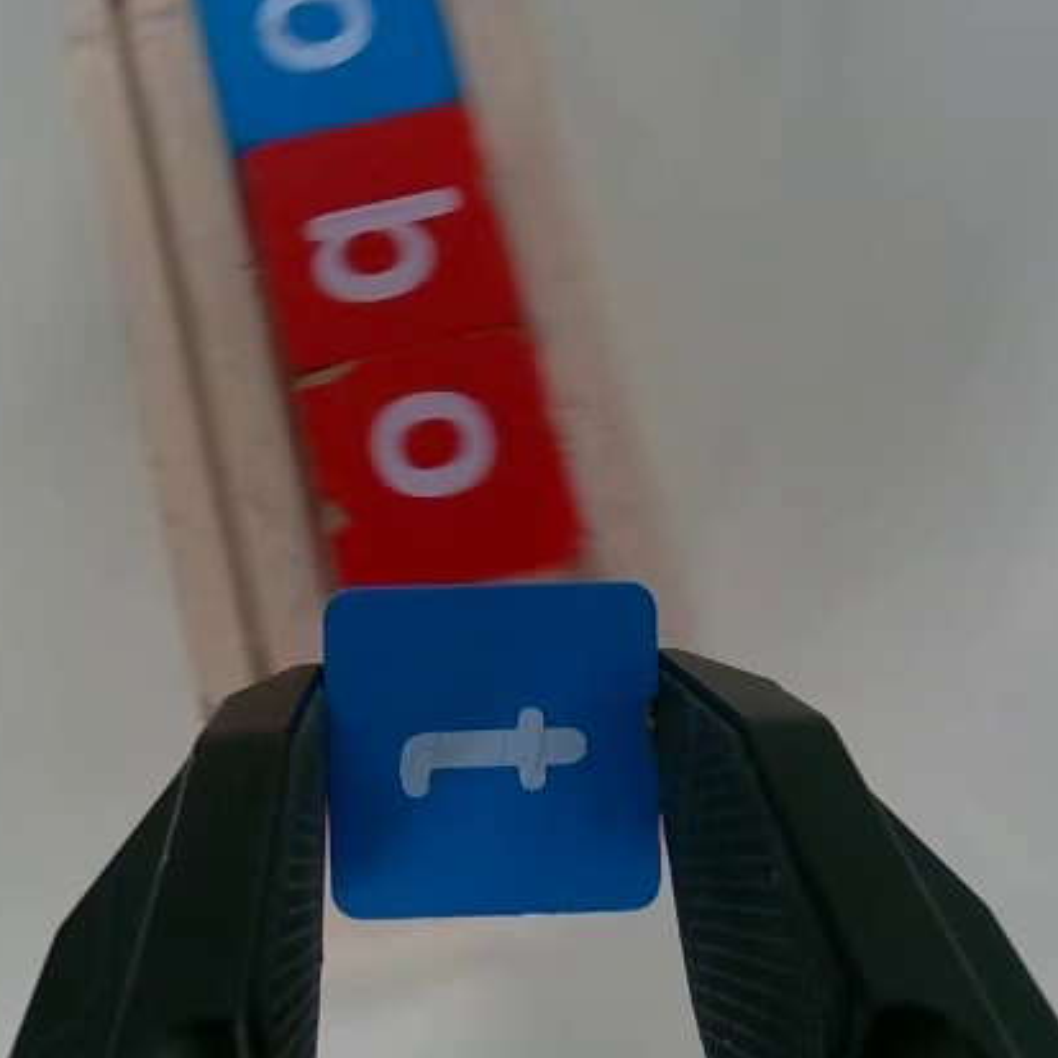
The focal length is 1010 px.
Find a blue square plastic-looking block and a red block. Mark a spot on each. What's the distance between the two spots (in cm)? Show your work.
Blue square plastic-looking block: at (490, 739), depth ≈ 9.5 cm
Red block: at (377, 226), depth ≈ 11.7 cm
Offset across the image ≈ 5.8 cm
Depth offset = 11.7 − 9.5 = 2.2 cm
Total distance = √(offset across the image² + depth offset²) = √(5.8² + 2.2²) = 6.2 cm
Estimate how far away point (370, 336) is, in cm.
11.5
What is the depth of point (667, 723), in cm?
9.1
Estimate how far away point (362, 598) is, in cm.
9.4
